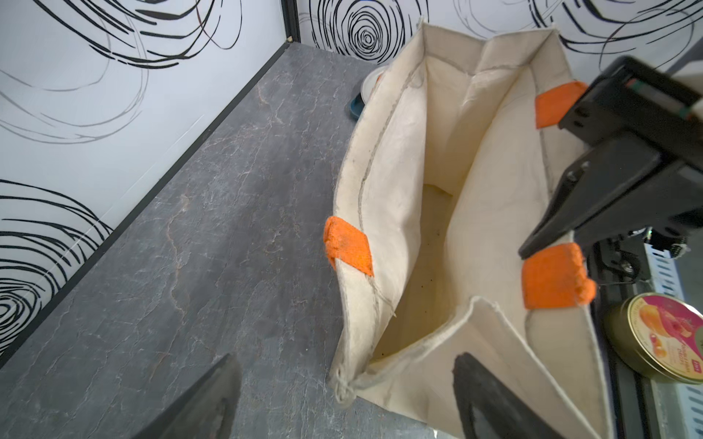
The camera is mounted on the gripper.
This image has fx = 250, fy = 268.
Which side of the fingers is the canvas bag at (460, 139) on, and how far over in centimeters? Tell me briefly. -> Something like 14.1cm right.
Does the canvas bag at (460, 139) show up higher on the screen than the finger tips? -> Yes.
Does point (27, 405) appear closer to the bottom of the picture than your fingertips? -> Yes.
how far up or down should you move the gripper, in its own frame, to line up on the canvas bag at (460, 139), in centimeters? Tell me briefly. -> Go 3.5cm up.
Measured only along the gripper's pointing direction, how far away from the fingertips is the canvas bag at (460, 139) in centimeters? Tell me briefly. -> Estimated 26.0cm.
